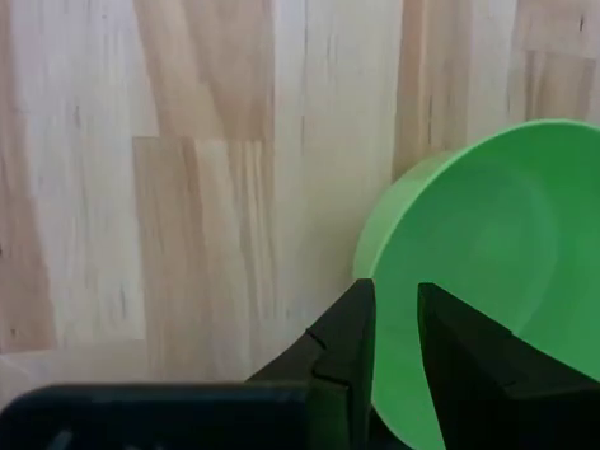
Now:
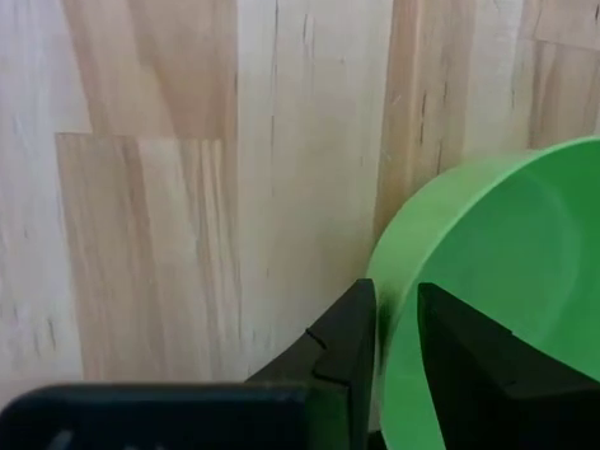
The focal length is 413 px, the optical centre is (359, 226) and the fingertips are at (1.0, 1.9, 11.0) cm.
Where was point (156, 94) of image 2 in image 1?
[210, 103]
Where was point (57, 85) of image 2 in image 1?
[135, 98]
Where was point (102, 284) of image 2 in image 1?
[163, 264]
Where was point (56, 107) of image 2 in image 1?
[133, 115]
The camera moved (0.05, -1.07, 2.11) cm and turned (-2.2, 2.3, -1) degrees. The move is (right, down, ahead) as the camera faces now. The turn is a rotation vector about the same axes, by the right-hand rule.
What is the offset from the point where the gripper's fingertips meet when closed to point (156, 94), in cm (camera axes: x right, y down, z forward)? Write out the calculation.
In image 1: (210, 103)
Lens distortion: small
With the camera's turn undone = (210, 103) rotated by (2.2, -2.3, 1) degrees = (191, 81)
Disparity in x = 191 - 156 = 35 px
Pixels from centre = 191 - 359 = -168 px
Depth = (focal length · move right - pixels from centre · move ahead) / disparity = (413 · 0.05 - (-168) · 2.11) / 35 = (20.65 - (-354.48)) / 35 = 375.13 / 35 = 10.7 cm
Right of the camera = (x - centre x) · depth / focal length = (156 - 359) · 10.7 / 413 = -5.3 cm
Down from the camera = (y - centre y) · depth / focal length = (94 - 226) · 10.7 / 413 = -3.4 cm
Offset = (right, down, depth) - fingertips = (-5.3, -3.4, 10.7) - (1.0, 1.9, 11.0) = (-6.3, -5.3, -0.3) cm
Between the fingers? no
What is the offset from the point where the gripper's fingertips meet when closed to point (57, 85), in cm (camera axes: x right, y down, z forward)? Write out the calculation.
In image 1: (135, 98)
Lens distortion: small
With the camera's turn undone = (135, 98) rotated by (2.2, -2.3, 1) degrees = (112, 73)
Disparity in x = 112 - 57 = 55 px
Pixels from centre = 112 - 359 = -247 px
Depth = (focal length · move right - pixels from centre · move ahead) / disparity = (413 · 0.05 - (-247) · 2.11) / 55 = (20.65 - (-521.17)) / 55 = 541.82 / 55 = 9.9 cm
Right of the camera = (x - centre x) · depth / focal length = (57 - 359) · 9.9 / 413 = -7.2 cm
Down from the camera = (y - centre y) · depth / focal length = (85 - 226) · 9.9 / 413 = -3.4 cm
Offset = (right, down, depth) - fingertips = (-7.2, -3.4, 9.9) - (1.0, 1.9, 11.0) = (-8.2, -5.3, -1.1) cm
Between the fingers? no
